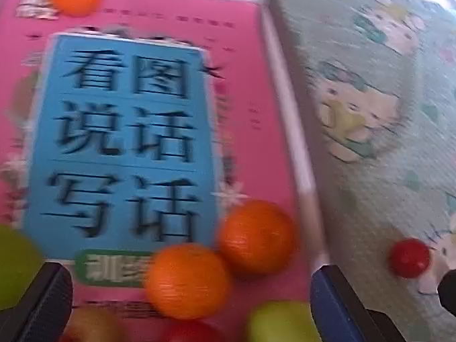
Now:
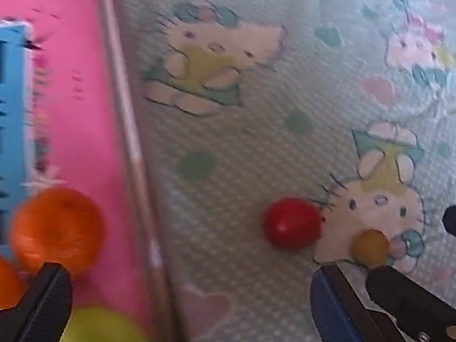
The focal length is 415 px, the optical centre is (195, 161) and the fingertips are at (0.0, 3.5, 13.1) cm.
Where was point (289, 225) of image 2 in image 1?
[410, 260]
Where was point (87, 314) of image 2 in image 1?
[292, 304]
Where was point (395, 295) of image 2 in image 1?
out of view
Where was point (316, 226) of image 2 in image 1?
[427, 264]
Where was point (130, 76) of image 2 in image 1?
[303, 118]
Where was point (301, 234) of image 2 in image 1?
[416, 269]
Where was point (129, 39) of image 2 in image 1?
[299, 86]
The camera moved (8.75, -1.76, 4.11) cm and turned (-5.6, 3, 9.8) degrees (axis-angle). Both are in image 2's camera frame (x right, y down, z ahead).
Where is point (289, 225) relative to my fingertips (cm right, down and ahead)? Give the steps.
In image 1: (410, 260)
Lens distortion: too large to triangulate
Depth by eye ≈ 21.4 cm
Right of the camera ≈ 5.0 cm
Down from the camera ≈ 3.4 cm
From the fingertips = (right, down, depth) − fingertips = (5.0, 3.4, 21.4) − (0.0, 3.5, 13.1) = (5.0, -0.1, 8.3) cm
Is that point where the fingertips would close? no
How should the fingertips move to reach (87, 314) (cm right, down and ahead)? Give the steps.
In image 1: (292, 304)
Lens distortion: too large to triangulate
Depth by eye ≈ 14.9 cm
Right of the camera ≈ -4.2 cm
Down from the camera ≈ 5.9 cm
From the fingertips = (right, down, depth) − fingertips = (-4.2, 5.9, 14.9) − (0.0, 3.5, 13.1) = (-4.2, 2.4, 1.8) cm
Is that point where the fingertips would close? no
